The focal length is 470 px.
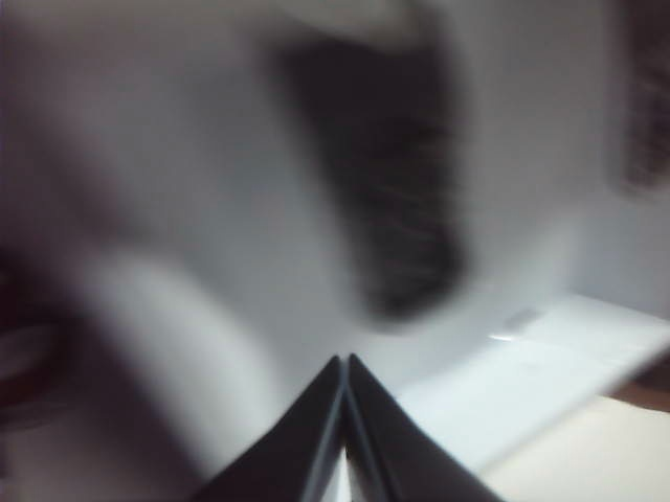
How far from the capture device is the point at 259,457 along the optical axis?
0.227ft

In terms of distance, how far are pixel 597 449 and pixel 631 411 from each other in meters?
0.028

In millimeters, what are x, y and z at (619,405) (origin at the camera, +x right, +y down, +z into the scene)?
(139, 78, 242)

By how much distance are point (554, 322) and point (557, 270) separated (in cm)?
3.5

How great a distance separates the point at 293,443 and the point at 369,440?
0.038 feet

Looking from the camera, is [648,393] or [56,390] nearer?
[648,393]

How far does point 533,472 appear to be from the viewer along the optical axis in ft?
0.746

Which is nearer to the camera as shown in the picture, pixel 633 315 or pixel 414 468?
pixel 414 468

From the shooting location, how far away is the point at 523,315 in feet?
0.822

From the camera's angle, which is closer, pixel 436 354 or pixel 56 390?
pixel 436 354

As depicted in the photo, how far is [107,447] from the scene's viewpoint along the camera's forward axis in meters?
0.279

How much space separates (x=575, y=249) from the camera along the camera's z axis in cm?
24.3

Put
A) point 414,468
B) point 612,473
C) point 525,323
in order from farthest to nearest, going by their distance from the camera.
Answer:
point 525,323 → point 612,473 → point 414,468

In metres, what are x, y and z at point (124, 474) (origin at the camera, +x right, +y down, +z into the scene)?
(-0.122, 0.123, 0.265)

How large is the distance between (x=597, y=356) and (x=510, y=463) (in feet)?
0.237

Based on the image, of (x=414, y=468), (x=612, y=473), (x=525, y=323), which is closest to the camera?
(x=414, y=468)

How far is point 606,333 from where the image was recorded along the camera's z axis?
255 mm

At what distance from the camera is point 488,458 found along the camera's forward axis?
22.0 centimetres

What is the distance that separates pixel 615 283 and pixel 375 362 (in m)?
0.138

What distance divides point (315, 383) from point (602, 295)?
22.3cm

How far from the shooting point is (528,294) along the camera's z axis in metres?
0.243

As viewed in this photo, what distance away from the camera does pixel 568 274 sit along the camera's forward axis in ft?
0.827

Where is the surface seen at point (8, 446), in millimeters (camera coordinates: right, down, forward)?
(-203, 118, 287)
